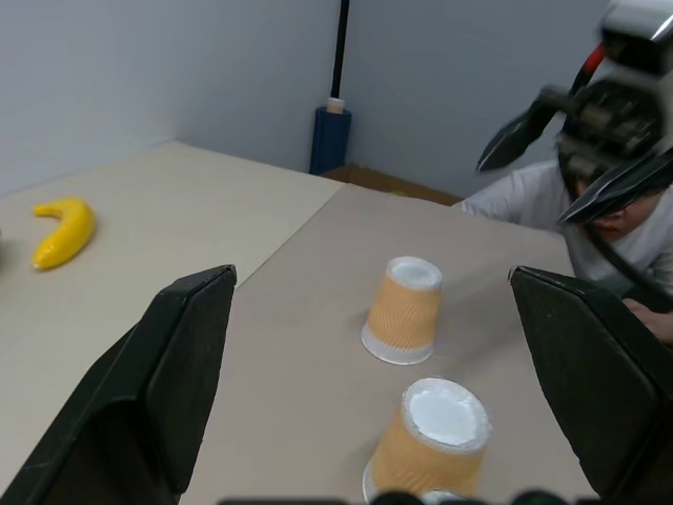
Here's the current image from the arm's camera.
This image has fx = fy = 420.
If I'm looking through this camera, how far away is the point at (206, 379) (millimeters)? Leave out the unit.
81

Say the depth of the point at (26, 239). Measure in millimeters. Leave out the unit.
486

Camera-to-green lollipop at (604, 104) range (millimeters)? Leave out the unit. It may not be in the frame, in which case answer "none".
none

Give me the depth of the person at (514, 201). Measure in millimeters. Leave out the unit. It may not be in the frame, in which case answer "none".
923

